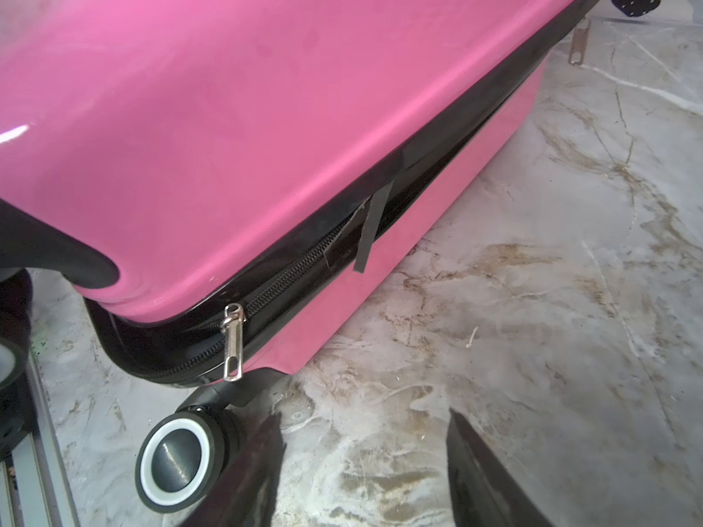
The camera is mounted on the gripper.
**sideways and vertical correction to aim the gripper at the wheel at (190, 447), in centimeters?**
left by 11.8 cm, down by 10.6 cm

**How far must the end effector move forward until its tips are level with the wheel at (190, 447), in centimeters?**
approximately 6.3 cm

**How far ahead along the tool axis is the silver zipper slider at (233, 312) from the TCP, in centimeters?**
approximately 5.4 cm

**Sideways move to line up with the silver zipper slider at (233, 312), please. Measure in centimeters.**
left by 6.3 cm

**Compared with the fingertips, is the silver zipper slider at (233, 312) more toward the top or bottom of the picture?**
top

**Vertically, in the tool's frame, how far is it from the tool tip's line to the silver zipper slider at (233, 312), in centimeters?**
up by 0.4 cm

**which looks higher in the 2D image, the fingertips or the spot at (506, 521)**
the fingertips

